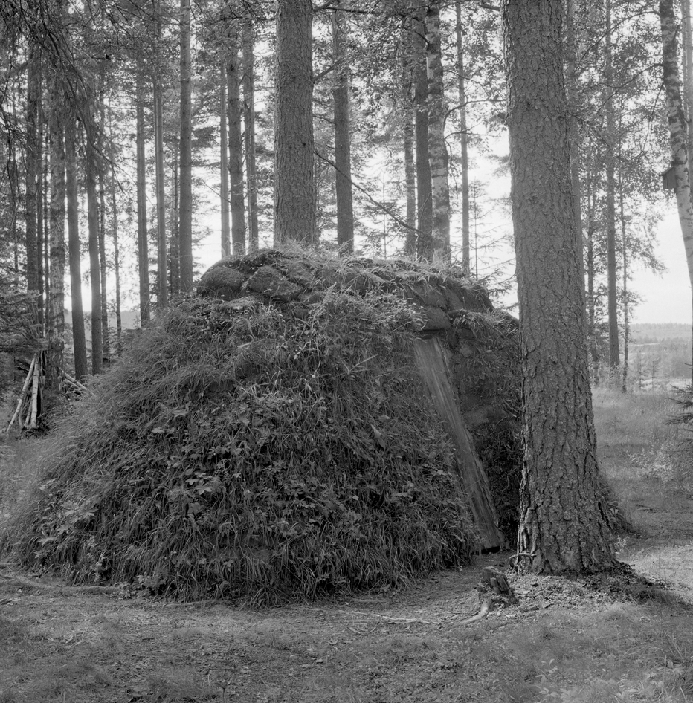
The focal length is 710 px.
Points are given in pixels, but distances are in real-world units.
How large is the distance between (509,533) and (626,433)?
6.10 m

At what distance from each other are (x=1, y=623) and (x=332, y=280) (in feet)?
13.1

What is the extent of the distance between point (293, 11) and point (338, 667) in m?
7.52

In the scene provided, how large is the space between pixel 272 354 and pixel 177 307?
132cm

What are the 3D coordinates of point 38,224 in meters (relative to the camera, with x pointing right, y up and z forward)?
(-7.22, 2.99, 16.84)

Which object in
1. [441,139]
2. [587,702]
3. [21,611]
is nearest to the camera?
[587,702]

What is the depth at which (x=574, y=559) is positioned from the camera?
4915 millimetres

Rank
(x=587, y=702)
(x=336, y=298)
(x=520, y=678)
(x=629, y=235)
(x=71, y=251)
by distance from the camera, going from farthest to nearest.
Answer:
1. (x=629, y=235)
2. (x=71, y=251)
3. (x=336, y=298)
4. (x=520, y=678)
5. (x=587, y=702)

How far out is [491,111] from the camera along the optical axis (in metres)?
13.7

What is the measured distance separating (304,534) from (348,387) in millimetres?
1453

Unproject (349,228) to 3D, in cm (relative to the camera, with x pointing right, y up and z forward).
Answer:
(8, 263, 1508)

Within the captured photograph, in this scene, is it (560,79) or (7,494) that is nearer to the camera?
(560,79)

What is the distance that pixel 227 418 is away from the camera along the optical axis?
18.9 feet

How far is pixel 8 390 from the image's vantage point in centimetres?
1276

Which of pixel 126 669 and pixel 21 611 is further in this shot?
pixel 21 611

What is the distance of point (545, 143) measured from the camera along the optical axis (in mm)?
5216

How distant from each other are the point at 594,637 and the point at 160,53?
15.1 ft

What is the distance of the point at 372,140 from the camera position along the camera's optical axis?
2131 cm

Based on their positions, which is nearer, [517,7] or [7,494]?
[517,7]

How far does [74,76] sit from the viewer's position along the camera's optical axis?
430 centimetres

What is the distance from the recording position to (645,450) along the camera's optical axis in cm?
1051

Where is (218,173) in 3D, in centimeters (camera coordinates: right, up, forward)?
(-521, 726, 2893)

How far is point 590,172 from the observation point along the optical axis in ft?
69.9
